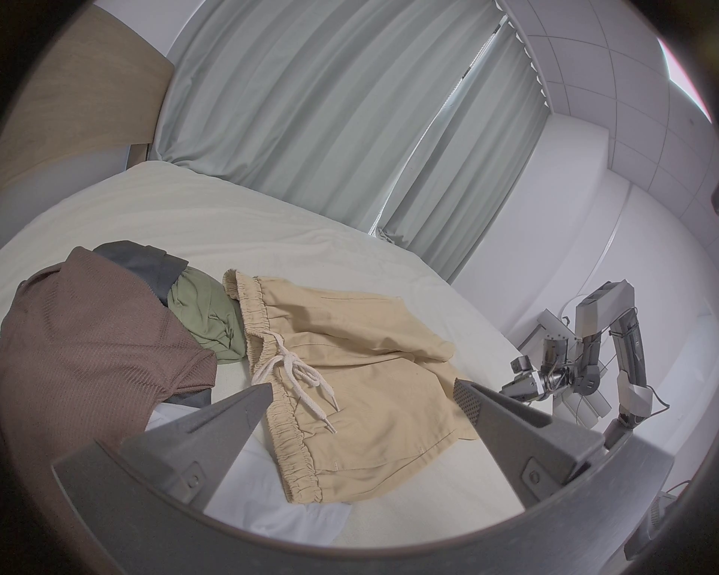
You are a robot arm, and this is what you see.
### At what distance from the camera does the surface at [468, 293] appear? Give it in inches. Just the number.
82.8

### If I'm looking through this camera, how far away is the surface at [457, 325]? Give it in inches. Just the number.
27.1

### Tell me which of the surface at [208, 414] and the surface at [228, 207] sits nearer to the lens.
surface at [208, 414]

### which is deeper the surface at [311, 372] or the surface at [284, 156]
surface at [284, 156]

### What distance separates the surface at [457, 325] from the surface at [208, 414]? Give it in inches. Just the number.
30.6

